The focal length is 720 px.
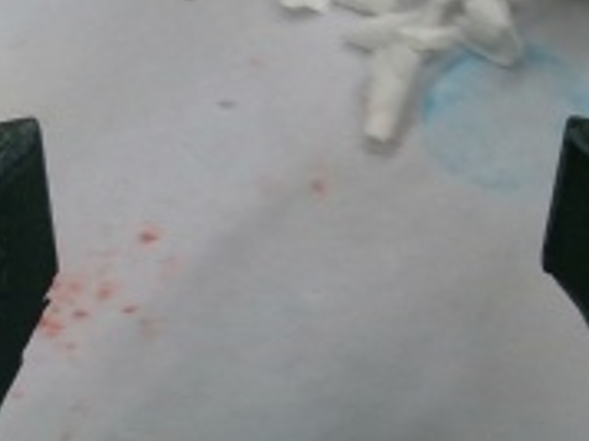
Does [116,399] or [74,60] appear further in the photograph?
[74,60]

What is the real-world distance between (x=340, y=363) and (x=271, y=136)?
0.070 metres

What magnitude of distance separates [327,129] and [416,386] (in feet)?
0.250

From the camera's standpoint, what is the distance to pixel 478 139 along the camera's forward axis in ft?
0.600

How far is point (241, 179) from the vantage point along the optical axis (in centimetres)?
19.0

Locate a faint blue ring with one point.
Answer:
[498, 113]

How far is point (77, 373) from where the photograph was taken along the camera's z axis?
0.166 m

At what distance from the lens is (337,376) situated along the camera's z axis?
0.503ft

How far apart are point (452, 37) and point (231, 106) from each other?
0.217 ft

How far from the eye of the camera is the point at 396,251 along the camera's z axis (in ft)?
0.553

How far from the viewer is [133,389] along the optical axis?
6.33 inches

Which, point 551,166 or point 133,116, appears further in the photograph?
point 133,116

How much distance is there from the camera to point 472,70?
197 mm

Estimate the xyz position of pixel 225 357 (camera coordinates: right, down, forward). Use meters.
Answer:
(-0.016, 0.031, 0.161)

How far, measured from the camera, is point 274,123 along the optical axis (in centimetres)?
20.0

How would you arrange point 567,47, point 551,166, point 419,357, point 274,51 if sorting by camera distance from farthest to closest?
point 274,51, point 567,47, point 551,166, point 419,357

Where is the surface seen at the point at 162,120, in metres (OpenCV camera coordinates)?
(-0.039, -0.030, 0.210)

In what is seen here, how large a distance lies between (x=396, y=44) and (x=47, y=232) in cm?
13.2
